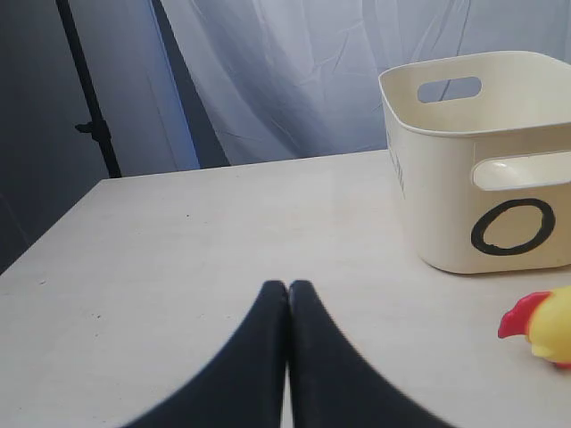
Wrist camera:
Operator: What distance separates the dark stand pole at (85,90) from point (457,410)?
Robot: 29.2in.
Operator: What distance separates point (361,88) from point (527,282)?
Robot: 19.1in.
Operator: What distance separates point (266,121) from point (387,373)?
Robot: 26.0in.
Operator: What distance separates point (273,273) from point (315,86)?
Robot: 18.2in.
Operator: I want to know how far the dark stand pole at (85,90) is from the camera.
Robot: 30.5in.
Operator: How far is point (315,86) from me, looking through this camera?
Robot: 31.9in.
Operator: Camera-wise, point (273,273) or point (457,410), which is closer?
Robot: Point (457,410).
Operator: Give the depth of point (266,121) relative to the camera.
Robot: 35.9in.
